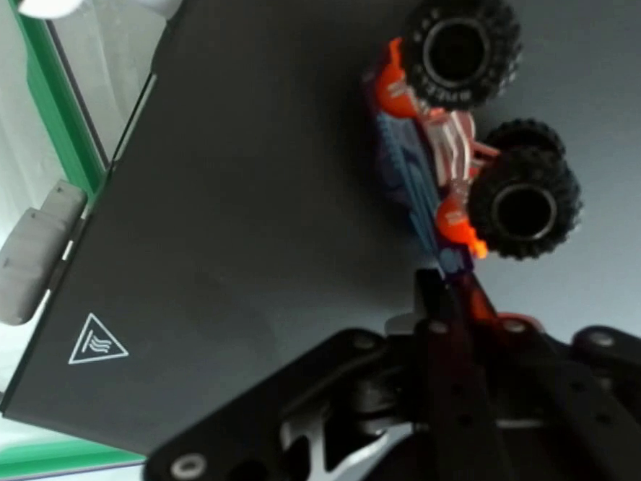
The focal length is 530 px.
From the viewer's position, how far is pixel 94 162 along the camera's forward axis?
1.121ft

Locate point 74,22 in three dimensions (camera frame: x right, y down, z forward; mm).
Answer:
(-144, -128, 322)

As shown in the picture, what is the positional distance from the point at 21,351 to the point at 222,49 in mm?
291

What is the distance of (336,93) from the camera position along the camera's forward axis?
0.524ft

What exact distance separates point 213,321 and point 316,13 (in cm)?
9.7

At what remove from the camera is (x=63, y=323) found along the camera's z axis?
15.6 cm

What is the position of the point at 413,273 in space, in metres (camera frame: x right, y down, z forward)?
(0.031, 0.011, 0.176)

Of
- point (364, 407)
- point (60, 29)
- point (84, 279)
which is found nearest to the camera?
point (364, 407)

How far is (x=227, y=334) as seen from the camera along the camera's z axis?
0.167 metres

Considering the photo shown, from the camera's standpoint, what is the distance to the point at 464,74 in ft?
0.401

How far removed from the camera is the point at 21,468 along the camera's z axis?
0.367 meters

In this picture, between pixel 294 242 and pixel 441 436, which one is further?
pixel 294 242

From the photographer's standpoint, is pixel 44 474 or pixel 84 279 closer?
pixel 84 279

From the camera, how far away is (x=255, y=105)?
156mm

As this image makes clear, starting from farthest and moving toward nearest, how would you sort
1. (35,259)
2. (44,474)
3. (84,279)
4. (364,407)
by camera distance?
(44,474)
(35,259)
(84,279)
(364,407)

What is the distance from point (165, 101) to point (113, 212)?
0.113ft

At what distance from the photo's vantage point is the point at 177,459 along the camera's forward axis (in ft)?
0.286

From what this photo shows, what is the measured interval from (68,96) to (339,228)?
242 mm

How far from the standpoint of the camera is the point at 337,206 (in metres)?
0.166

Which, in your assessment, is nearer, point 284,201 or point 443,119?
point 443,119

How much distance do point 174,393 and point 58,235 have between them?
72 millimetres

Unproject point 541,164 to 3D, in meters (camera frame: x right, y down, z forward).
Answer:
(0.054, -0.019, 0.127)

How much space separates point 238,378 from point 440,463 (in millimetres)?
106
